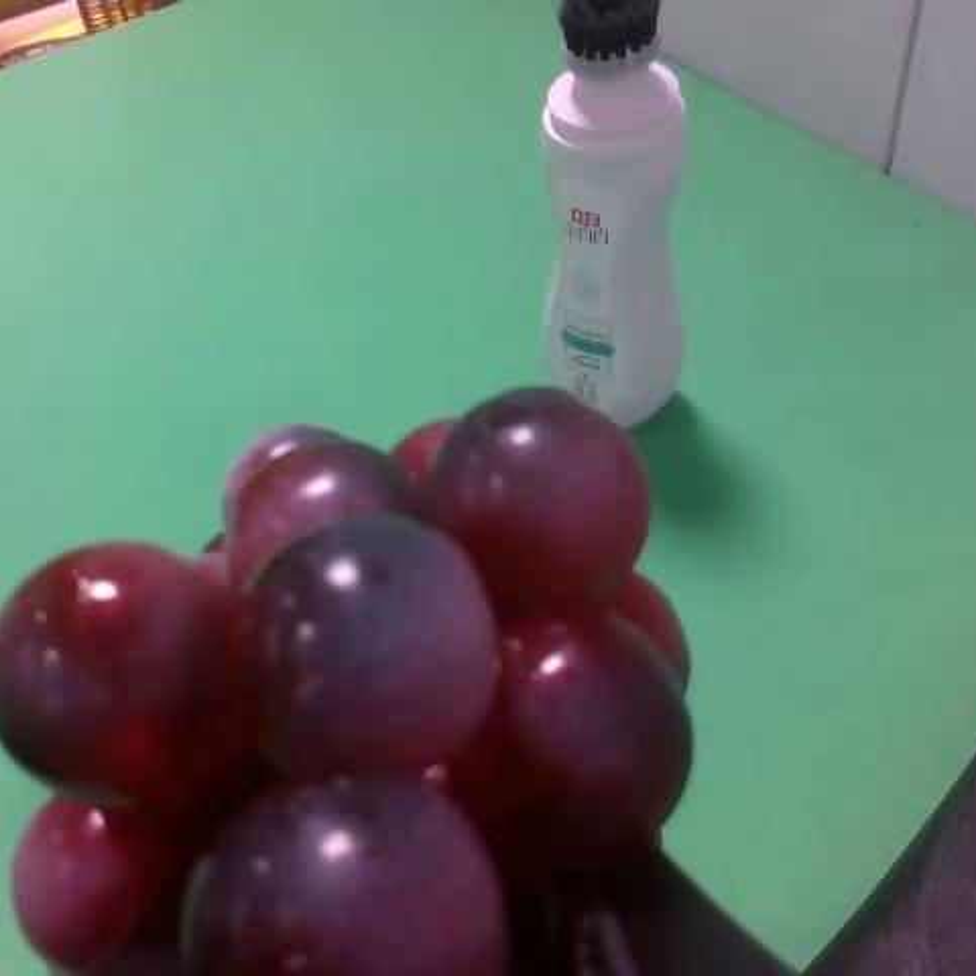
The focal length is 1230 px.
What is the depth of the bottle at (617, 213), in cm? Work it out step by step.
Actual size ≈ 3.2 cm
Edge pixels: (556, 213), (669, 213)
Size in pixels = 669 - 556 = 113 px
Depth = focal length × actual size / size in pixels = 1230 × 3.2 / 113 = 34.8 cm
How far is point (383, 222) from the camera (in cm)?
53.5
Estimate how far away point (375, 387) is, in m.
0.467
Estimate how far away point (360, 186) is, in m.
0.556
